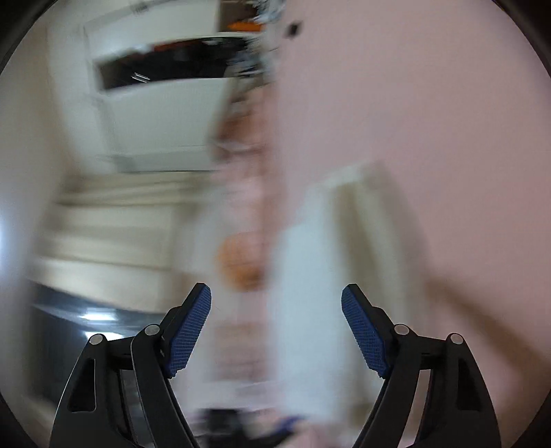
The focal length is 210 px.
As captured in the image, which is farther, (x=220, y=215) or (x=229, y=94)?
(x=220, y=215)

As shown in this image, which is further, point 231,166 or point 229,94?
point 231,166

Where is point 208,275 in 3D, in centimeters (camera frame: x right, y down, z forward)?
(-46.4, 31.4, 142.8)

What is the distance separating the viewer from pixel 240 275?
1133mm

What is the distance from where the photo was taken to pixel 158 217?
1.571 metres

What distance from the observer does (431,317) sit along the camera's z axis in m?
0.099

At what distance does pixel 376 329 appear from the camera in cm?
6.5

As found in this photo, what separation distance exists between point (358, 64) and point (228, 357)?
109.3cm

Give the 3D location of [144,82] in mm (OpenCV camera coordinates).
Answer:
(-986, -1126, 1071)

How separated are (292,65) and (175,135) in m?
1.375

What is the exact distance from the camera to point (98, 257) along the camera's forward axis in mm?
1261

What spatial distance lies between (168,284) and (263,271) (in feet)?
2.478

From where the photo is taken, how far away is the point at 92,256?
1248 mm

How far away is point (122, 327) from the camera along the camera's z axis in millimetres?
1144

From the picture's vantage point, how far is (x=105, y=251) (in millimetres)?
1312

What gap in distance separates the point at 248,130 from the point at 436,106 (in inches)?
43.47

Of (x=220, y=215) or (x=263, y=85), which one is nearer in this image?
(x=263, y=85)
